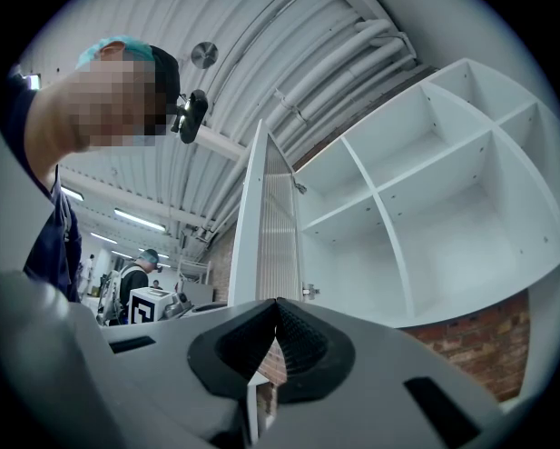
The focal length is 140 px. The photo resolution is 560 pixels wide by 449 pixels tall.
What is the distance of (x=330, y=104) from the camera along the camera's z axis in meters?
0.82

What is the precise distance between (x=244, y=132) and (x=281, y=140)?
0.58 m

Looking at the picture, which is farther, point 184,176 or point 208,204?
point 208,204

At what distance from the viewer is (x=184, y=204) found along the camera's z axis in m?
2.37

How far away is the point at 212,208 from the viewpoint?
1.85 m

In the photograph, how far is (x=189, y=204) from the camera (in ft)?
7.72

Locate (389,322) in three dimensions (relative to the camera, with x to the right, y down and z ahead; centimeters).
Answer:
(37.0, 32.5, 32.5)

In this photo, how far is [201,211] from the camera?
2561 mm

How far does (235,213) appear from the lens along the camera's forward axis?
6.584 ft

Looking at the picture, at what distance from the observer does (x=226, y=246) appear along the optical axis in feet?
7.19

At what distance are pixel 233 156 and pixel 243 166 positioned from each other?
0.24m

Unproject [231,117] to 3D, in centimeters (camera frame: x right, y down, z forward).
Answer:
(-49.7, -111.7, 118.3)

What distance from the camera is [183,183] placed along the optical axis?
1.88 metres

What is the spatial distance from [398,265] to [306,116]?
1119mm

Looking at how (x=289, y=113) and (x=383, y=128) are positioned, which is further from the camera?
(x=289, y=113)

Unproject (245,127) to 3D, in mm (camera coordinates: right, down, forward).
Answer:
(-369, -1048, 1288)

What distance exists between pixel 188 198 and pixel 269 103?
206.5 cm

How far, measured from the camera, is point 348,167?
23.36 inches

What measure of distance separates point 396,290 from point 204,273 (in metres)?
3.42

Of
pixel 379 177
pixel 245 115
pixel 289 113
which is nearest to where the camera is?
pixel 379 177

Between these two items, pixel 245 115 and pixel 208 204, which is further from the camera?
pixel 208 204

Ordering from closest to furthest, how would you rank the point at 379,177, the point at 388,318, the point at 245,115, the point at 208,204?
1. the point at 388,318
2. the point at 379,177
3. the point at 245,115
4. the point at 208,204

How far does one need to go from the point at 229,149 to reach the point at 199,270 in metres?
2.52
